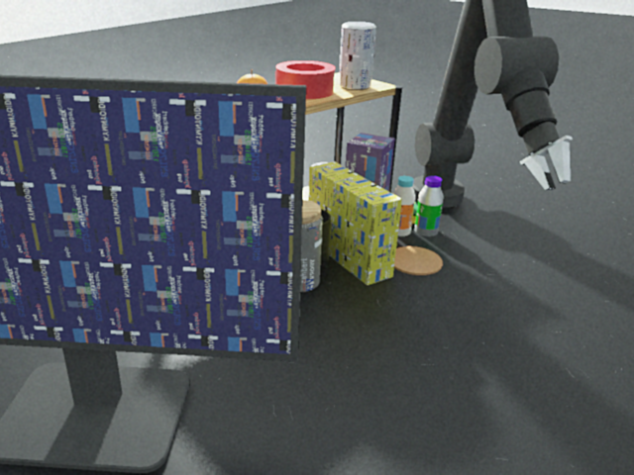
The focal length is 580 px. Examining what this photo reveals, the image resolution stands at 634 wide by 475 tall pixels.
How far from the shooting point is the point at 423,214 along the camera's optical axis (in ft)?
3.90

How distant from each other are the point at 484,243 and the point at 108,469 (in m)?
0.82

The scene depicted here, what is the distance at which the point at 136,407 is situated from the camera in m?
0.74

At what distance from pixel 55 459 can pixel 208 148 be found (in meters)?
0.41

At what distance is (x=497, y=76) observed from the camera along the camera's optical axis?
3.178ft

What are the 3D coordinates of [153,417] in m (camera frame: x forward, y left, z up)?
(0.723, 0.205, -0.225)

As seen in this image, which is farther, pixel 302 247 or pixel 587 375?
pixel 302 247

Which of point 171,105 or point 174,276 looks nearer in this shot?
point 171,105

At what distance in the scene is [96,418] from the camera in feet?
2.35

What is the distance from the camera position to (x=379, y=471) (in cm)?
68.1

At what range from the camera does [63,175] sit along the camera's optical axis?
57.4 centimetres

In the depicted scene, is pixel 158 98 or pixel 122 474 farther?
pixel 122 474

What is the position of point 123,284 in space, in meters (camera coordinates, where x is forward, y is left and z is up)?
(0.634, 0.213, -0.052)

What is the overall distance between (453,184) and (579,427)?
2.269 feet

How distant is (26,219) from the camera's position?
1.964ft

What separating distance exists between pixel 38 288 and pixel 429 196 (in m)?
0.77

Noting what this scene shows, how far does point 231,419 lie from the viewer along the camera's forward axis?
29.14 inches
